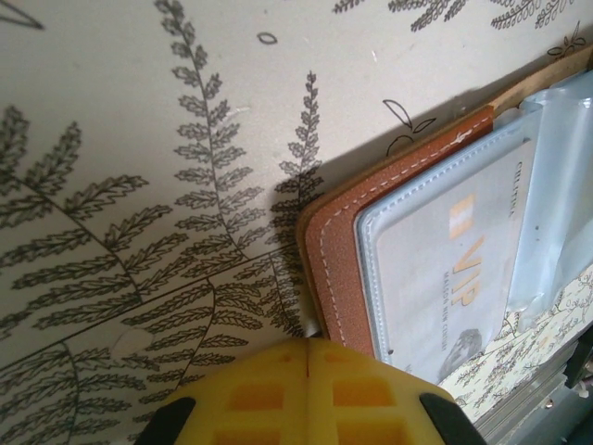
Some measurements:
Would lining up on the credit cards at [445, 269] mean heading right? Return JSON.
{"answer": true}
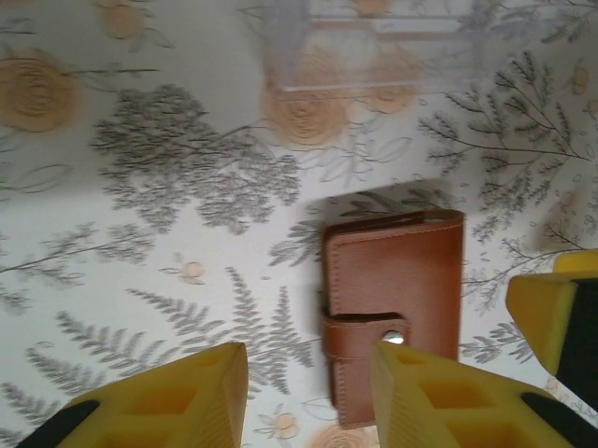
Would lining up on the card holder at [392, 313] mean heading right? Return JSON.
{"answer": true}
